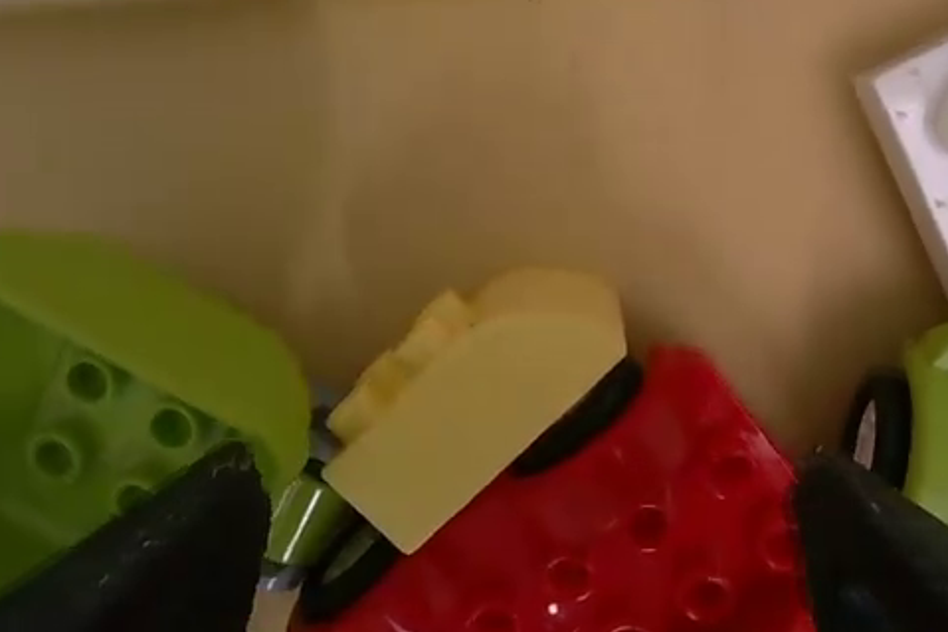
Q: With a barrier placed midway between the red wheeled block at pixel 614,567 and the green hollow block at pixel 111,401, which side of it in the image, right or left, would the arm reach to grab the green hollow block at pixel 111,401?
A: left
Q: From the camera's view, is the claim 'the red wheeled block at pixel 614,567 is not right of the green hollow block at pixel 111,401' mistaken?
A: yes
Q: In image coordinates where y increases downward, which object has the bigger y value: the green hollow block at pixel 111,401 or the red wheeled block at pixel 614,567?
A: the red wheeled block
